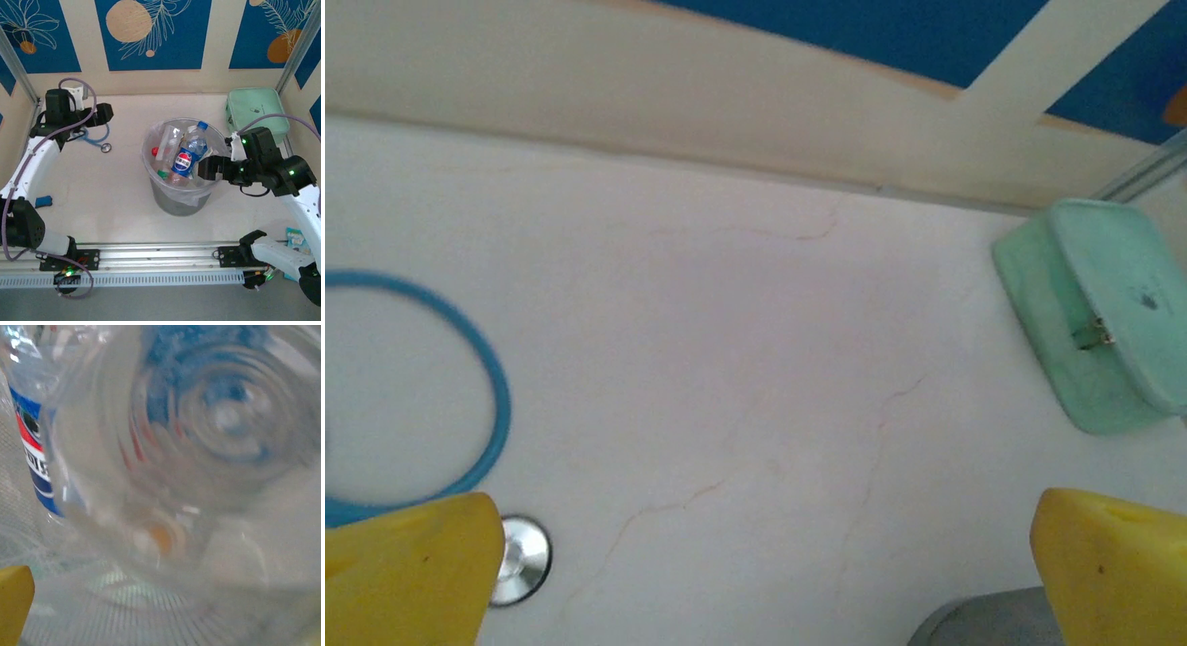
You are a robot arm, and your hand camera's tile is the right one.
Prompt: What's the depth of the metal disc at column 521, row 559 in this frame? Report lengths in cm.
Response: About 29.1 cm from the camera.

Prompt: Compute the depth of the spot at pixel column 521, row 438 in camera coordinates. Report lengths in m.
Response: Approximately 0.324 m.

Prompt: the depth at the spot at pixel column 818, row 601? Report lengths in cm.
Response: I'd say 35.7 cm.

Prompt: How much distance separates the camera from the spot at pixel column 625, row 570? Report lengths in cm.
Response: Depth: 31.6 cm.

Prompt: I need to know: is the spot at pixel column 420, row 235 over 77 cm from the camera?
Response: nope

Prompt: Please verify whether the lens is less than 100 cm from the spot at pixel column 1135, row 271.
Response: yep

